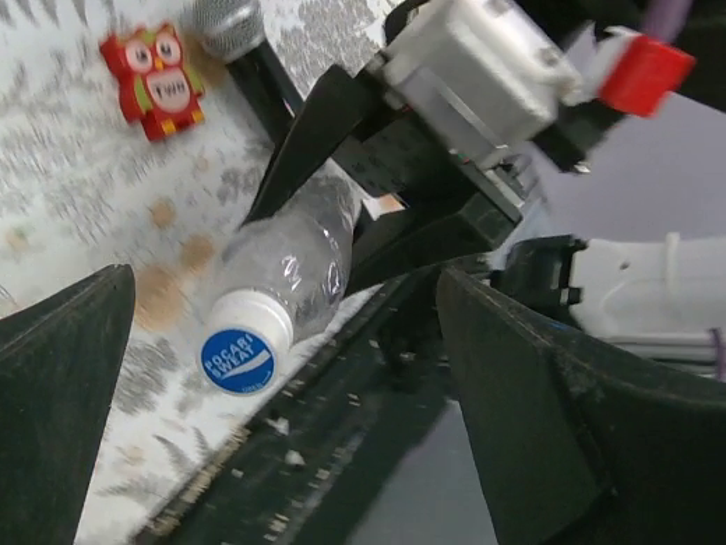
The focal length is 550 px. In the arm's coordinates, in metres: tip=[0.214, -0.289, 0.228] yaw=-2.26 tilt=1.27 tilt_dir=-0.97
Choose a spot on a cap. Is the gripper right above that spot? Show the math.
Cap: pixel (250, 334)
Going straight down, the gripper lands at: (30, 324)
Error right in the picture ~ 0.012 m
Error up in the picture ~ -0.012 m
Picture right, in the arm's axes = (cos(yaw), sin(yaw)) = (cos(-2.26), sin(-2.26)) = (-0.636, -0.772)
Picture up, in the arm's axes = (-sin(yaw), cos(yaw)) = (0.772, -0.636)
Move = error right * picture right + error up * picture up = 0.012 * (-0.636, -0.772) + (-0.012) * (0.772, -0.636) = (-0.017, -0.002) m
Goal = tip + move = (0.214, -0.289) + (-0.017, -0.002) = (0.197, -0.291) m
Distance to move = sqrt((-0.017)**2 + (-0.002)**2) = 0.017 m
Lined up (within 0.02 m)? 0.017 < 0.02, so yes
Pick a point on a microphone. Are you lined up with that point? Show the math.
Microphone: pixel (225, 13)
Going straight down, the gripper lands at: (30, 324)
Error right in the picture ~ 0.077 m
Error up in the picture ~ 0.204 m
Picture right, in the arm's axes = (cos(yaw), sin(yaw)) = (cos(-2.26), sin(-2.26)) = (-0.636, -0.772)
Picture up, in the arm's axes = (-sin(yaw), cos(yaw)) = (0.772, -0.636)
Move = error right * picture right + error up * picture up = 0.077 * (-0.636, -0.772) + 0.204 * (0.772, -0.636) = (0.109, -0.189) m
Goal = tip + move = (0.214, -0.289) + (0.109, -0.189) = (0.323, -0.478) m
Distance to move = sqrt(0.109**2 + (-0.189)**2) = 0.218 m
Lined up (within 0.02 m)? 0.218 >= 0.02, so no
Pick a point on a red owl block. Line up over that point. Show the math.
Red owl block: pixel (159, 90)
Going straight down, the gripper lands at: (30, 324)
Error right in the picture ~ 0.049 m
Error up in the picture ~ 0.148 m
Picture right, in the arm's axes = (cos(yaw), sin(yaw)) = (cos(-2.26), sin(-2.26)) = (-0.636, -0.772)
Picture up, in the arm's axes = (-sin(yaw), cos(yaw)) = (0.772, -0.636)
Move = error right * picture right + error up * picture up = 0.049 * (-0.636, -0.772) + 0.148 * (0.772, -0.636) = (0.083, -0.132) m
Goal = tip + move = (0.214, -0.289) + (0.083, -0.132) = (0.297, -0.421) m
Distance to move = sqrt(0.083**2 + (-0.132)**2) = 0.156 m
Lined up to begin with (within 0.02 m)? 0.156 >= 0.02, so no
